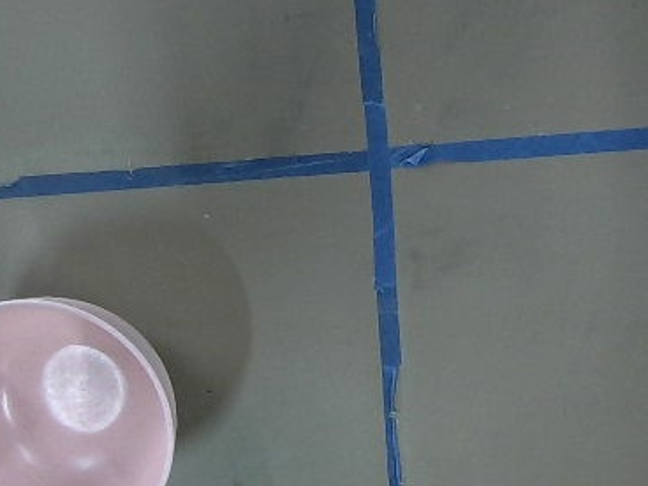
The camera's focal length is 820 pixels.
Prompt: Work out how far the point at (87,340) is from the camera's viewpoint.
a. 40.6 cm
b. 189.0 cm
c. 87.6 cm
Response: a. 40.6 cm

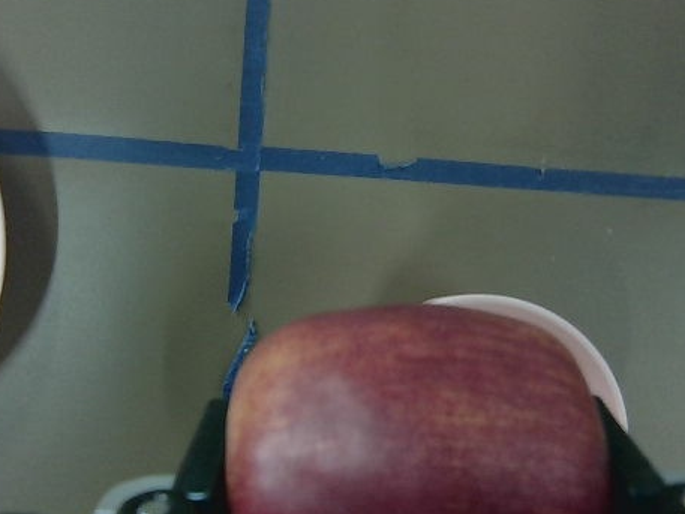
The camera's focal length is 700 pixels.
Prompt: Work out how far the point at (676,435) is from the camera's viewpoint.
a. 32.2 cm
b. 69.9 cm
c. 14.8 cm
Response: a. 32.2 cm

